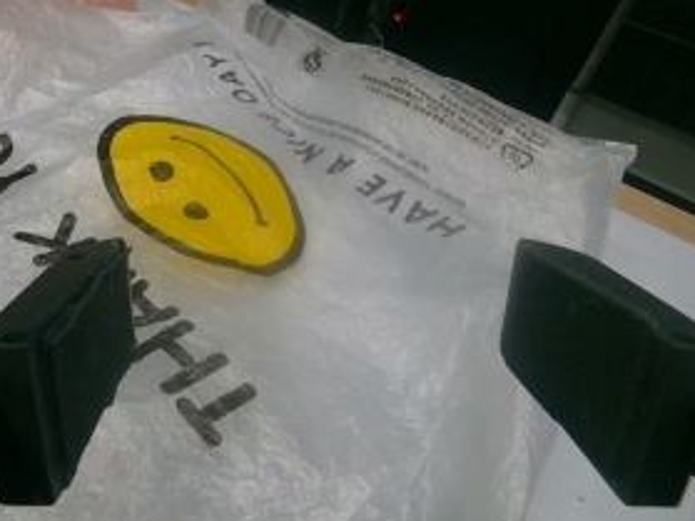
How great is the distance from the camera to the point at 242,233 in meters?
0.251

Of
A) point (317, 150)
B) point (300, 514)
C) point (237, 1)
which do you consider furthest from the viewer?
point (237, 1)

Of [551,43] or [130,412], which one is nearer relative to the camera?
[130,412]

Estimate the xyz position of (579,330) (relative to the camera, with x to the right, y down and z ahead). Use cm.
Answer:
(3.4, 1.0, 8.6)

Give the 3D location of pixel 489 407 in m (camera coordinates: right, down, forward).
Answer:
(0.054, 0.057, 0.220)

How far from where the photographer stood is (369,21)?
187.0 centimetres

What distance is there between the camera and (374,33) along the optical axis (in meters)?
1.921

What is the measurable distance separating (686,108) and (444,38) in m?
0.757

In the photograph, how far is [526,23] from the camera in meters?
1.624

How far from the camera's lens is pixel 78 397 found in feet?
0.232

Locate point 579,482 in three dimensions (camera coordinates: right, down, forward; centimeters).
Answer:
(8.3, 8.1, 21.0)

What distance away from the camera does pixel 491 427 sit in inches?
8.41

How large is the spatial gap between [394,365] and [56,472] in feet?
0.559

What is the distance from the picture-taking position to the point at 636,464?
7.6 cm

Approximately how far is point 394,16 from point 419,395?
78.02 inches

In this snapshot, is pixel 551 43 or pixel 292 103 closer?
pixel 292 103

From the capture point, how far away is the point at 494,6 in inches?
66.94

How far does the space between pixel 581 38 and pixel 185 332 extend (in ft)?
5.192

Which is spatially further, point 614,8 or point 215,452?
point 614,8

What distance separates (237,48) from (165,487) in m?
0.283

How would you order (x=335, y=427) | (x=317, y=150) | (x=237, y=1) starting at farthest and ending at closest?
(x=237, y=1)
(x=317, y=150)
(x=335, y=427)

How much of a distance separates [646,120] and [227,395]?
5.284 feet

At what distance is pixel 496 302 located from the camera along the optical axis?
0.894 ft
